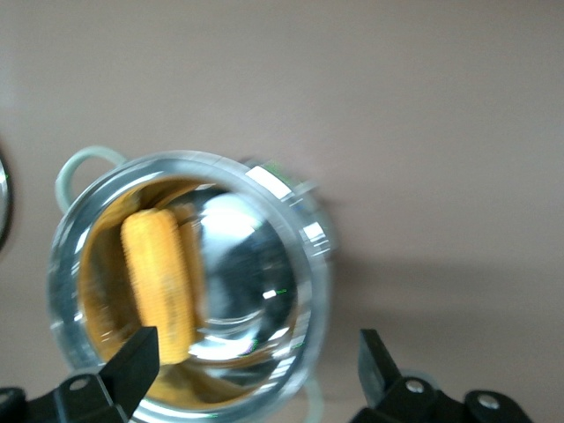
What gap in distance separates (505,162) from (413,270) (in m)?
0.149

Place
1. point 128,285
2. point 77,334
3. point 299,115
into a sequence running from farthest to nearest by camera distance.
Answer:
point 299,115, point 128,285, point 77,334

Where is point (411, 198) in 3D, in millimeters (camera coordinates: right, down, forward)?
(139, -15, 372)

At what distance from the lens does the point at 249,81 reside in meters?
0.389

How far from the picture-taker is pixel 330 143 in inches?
15.01

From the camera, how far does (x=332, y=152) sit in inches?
15.01

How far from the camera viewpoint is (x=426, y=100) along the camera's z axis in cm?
36.4

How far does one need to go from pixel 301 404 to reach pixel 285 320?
133 mm

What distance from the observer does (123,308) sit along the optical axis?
33.4 centimetres

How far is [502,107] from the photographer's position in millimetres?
354

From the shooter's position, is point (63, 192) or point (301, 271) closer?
point (301, 271)

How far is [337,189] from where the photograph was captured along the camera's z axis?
383mm

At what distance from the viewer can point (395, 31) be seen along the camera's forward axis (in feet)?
1.192

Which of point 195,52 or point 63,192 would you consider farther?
point 195,52

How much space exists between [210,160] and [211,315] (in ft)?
0.590

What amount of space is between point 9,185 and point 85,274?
24.7cm

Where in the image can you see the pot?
(291, 263)

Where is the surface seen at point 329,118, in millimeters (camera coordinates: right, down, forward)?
(50, -105, 380)
